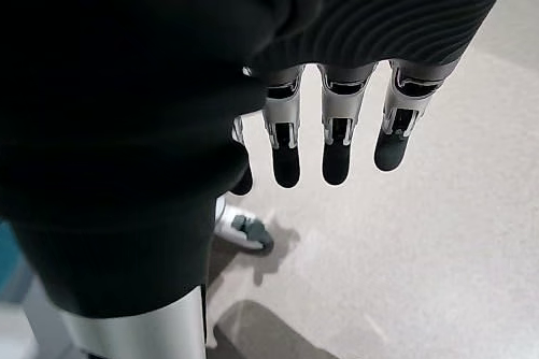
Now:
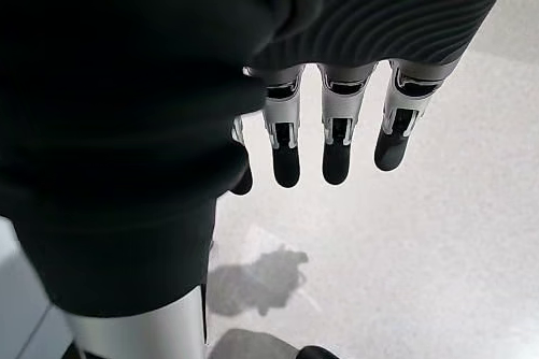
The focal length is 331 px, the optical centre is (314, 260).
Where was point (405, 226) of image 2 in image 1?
[471, 256]
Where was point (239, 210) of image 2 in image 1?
[298, 209]
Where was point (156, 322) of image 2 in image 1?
on the gripper
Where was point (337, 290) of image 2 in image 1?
[391, 309]
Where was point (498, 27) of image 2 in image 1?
out of view
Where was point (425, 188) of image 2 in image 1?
[498, 221]
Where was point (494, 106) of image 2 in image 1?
out of view
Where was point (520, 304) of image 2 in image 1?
out of view
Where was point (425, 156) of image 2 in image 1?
[502, 187]
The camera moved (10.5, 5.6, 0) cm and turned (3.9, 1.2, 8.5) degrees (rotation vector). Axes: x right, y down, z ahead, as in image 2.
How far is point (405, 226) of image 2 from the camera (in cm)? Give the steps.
Match in image 1: (471, 256)
Lens distortion: small
With the camera's turn undone = (471, 256) rotated by (-3.9, -1.2, -8.5) degrees = (462, 256)
Parallax in x = 462 − 405 = 57 px
Pixels from centre = 462 − 314 = 148 px
Depth = (focal length × move right − pixels from centre × move ahead) / parallax = (331 × 10.5 − 148 × 0) / 57 = (3475.5 − 0) / 57 = 3475.5 / 57 = 61.0 cm
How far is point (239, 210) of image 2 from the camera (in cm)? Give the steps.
Match in image 1: (298, 209)
Lens distortion: small
With the camera's turn undone = (298, 209) rotated by (-3.9, -1.2, -8.5) degrees = (286, 235)
Parallax in x = 286 − 239 = 47 px
Pixels from centre = 286 − 314 = -28 px
Depth = (focal length × move right − pixels from centre × move ahead) / parallax = (331 × 10.5 − (-28) × 0) / 47 = (3475.5 − 0) / 47 = 3475.5 / 47 = 73.9 cm
